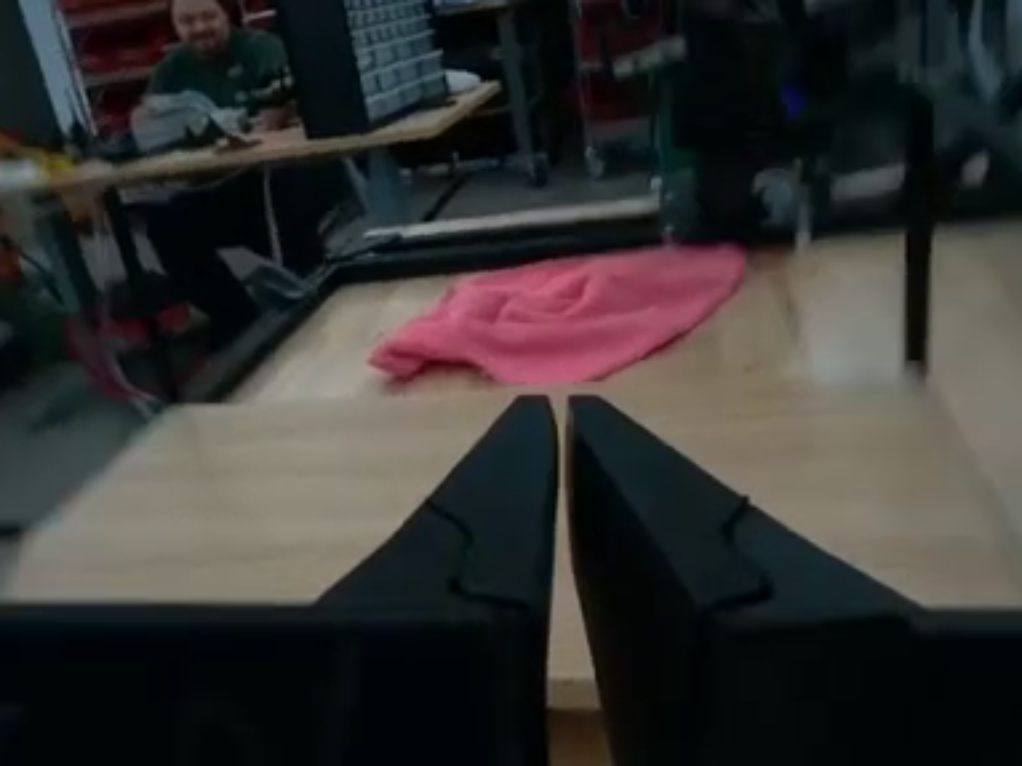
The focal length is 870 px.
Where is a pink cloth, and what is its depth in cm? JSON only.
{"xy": [556, 321], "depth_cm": 60.7}
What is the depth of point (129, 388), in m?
2.989
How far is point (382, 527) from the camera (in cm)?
36.5
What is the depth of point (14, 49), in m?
4.918
